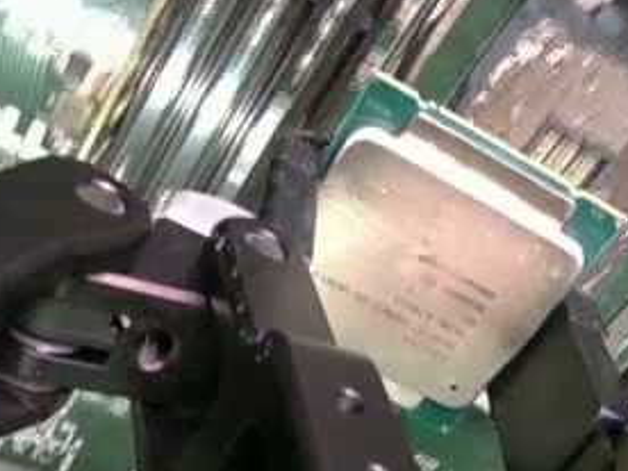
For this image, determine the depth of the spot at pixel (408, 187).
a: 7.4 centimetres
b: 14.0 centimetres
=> b: 14.0 centimetres
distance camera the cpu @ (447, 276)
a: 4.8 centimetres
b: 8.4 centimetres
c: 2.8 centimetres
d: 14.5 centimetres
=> d: 14.5 centimetres
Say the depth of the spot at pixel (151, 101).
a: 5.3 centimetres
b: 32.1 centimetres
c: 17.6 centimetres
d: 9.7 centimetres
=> c: 17.6 centimetres
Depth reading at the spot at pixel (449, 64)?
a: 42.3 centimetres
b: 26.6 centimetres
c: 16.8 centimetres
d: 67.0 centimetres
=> c: 16.8 centimetres
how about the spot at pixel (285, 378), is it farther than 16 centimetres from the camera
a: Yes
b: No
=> b: No
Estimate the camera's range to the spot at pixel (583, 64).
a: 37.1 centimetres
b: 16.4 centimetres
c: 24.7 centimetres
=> b: 16.4 centimetres
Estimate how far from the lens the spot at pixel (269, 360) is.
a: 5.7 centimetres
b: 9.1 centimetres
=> b: 9.1 centimetres
